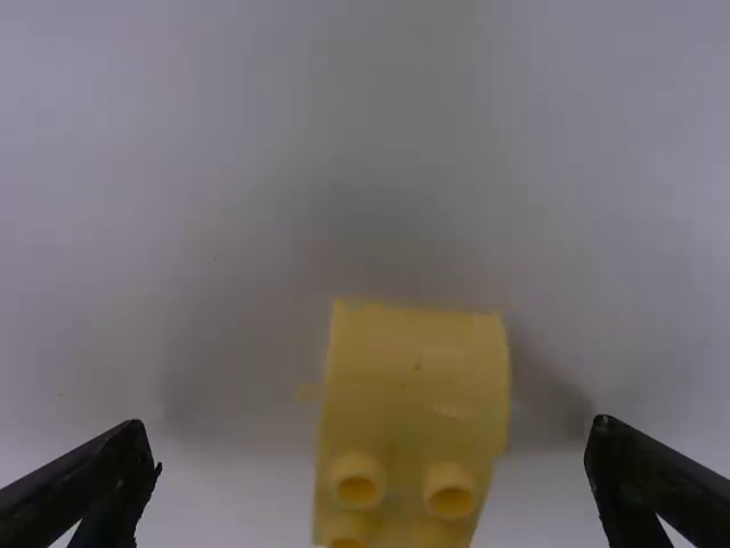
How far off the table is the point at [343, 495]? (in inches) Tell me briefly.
Its height is 0.9in.
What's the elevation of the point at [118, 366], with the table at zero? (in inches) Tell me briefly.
Its height is 0.0in.
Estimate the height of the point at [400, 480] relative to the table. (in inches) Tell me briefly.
It's 0.8in up.
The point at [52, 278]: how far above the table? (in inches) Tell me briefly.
It's 0.0in up.
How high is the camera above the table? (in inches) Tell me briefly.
The camera is at 2.9in.
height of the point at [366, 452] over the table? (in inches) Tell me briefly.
Its height is 0.7in.
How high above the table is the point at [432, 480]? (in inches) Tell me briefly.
It's 0.8in up.
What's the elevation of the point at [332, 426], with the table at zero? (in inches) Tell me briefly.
Its height is 0.7in.
